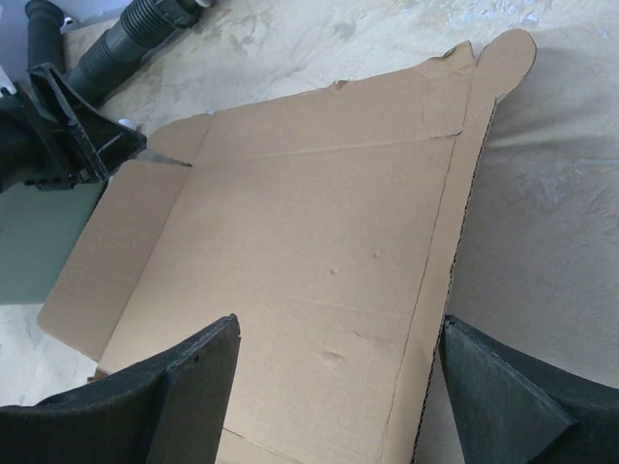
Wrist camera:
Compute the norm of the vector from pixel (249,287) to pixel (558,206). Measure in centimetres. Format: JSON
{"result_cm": 18.4}
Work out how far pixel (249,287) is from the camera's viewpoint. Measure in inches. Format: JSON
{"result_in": 10.6}
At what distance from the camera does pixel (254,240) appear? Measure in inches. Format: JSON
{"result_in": 11.4}
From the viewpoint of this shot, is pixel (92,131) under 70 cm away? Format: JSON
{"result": true}
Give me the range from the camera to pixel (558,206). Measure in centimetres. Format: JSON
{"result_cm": 20.1}
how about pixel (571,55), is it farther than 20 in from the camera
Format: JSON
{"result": false}
